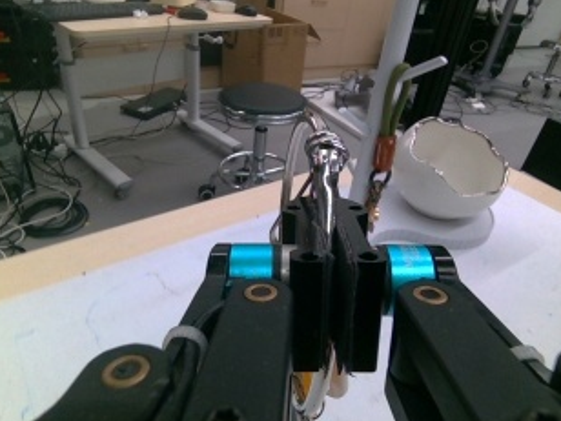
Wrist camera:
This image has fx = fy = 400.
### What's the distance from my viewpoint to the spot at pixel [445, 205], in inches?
18

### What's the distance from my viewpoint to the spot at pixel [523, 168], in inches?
82

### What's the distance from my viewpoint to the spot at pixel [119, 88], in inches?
69

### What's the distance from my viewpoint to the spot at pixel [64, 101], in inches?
85

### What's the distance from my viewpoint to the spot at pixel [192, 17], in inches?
56

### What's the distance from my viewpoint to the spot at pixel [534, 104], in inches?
129

